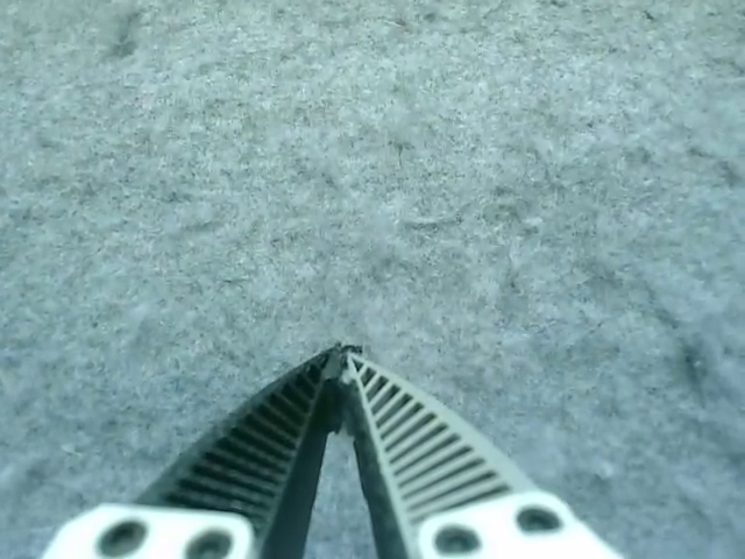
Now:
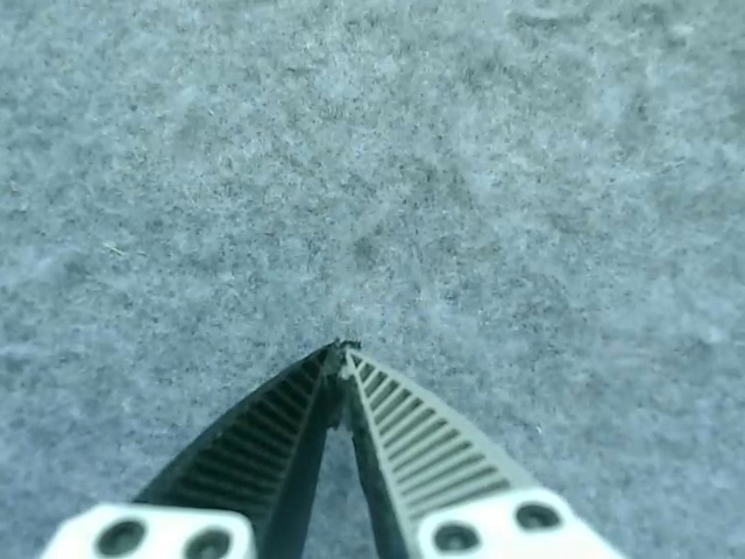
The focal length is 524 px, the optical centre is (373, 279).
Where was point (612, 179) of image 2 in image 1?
[499, 342]
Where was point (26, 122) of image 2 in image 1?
out of view
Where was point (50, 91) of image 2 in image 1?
[21, 318]
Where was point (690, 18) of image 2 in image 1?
[539, 211]
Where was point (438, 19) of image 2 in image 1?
[344, 232]
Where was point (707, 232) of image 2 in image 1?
[584, 378]
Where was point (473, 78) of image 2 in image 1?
[376, 273]
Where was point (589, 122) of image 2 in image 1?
[473, 298]
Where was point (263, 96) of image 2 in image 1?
[205, 304]
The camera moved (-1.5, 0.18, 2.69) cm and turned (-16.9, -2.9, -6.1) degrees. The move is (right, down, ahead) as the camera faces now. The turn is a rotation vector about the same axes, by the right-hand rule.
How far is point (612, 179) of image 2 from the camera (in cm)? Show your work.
In image 1: (499, 342)
Lens distortion: small
Corrected for the turn = (499, 342) rotated by (16.9, 2.9, 6.1) degrees = (529, 201)
Disparity in x = 529 - 612 = -83 px
Pixels from centre = 529 - 373 = 156 px
Depth = (focal length * move right - pixels from centre * move ahead) / disparity = (524 * (-1.5) - 156 * 2.69) / (-83) = (-786 - 419.64) / (-83) = -1205.64 / (-83) = 14.5 cm
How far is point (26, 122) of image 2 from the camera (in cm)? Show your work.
In image 1: out of view, so can't triangulate
Depth ~ 14.6 cm
